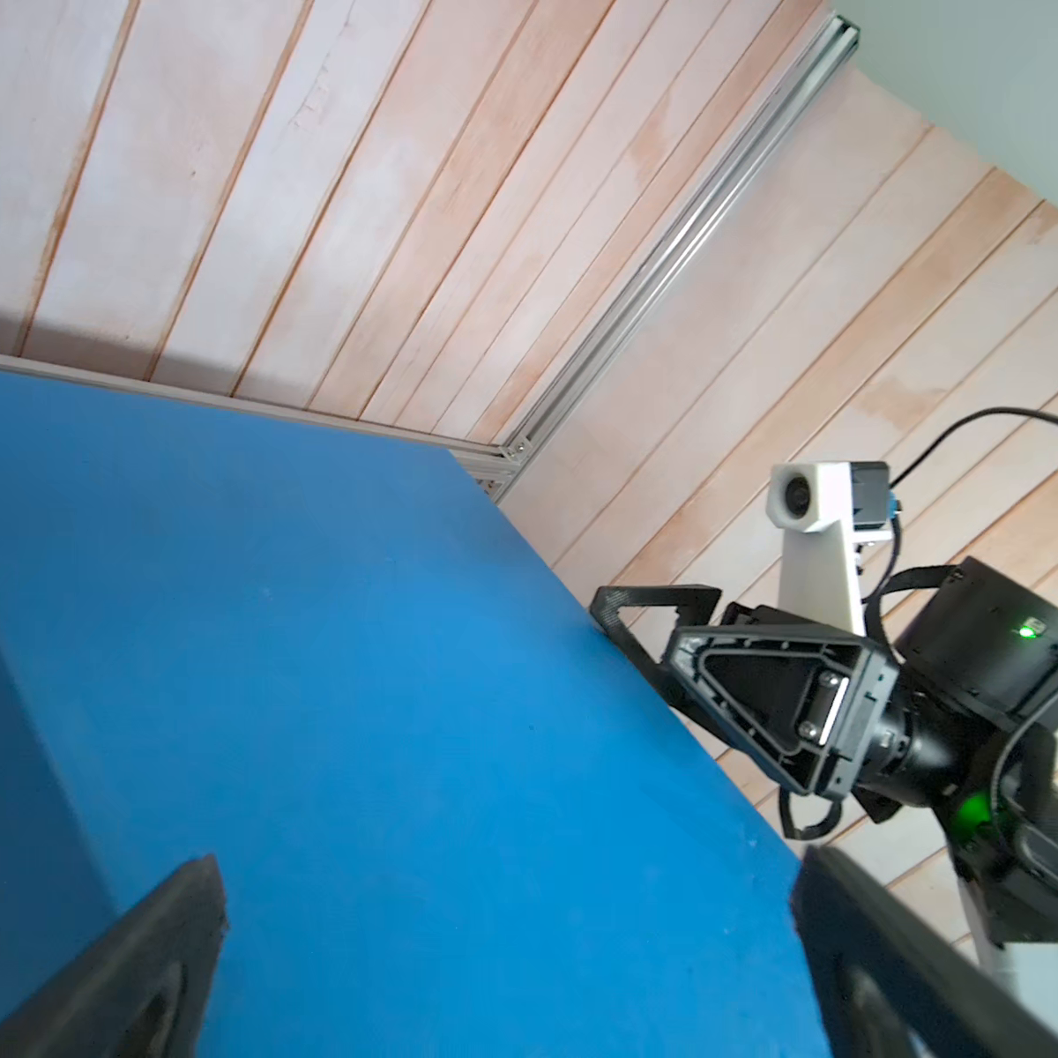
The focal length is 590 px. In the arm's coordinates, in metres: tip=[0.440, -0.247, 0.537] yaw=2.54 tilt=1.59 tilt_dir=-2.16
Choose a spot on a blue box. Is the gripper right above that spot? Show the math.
Blue box: pixel (182, 629)
Going straight down, the gripper lands at: (363, 1029)
Error right in the picture ≈ -0.070 m
Error up in the picture ≈ 0.063 m
Picture right, in the arm's axes = (cos(yaw), sin(yaw)) = (cos(2.54), sin(2.54)) = (-0.824, 0.566)
Picture up, in the arm's axes = (-sin(yaw), cos(yaw)) = (-0.566, -0.824)
Move = error right × picture right + error up × picture up = -0.070 × (-0.824, 0.566) + 0.063 × (-0.566, -0.824) = (0.022, -0.092) m
Goal = tip + move = (0.440, -0.247) + (0.022, -0.092) = (0.462, -0.339) m
Length of the move = √(0.022² + (-0.092)²) = 0.095 m
Lined up (within 0.02 m)? 0.095 ≥ 0.02, so no
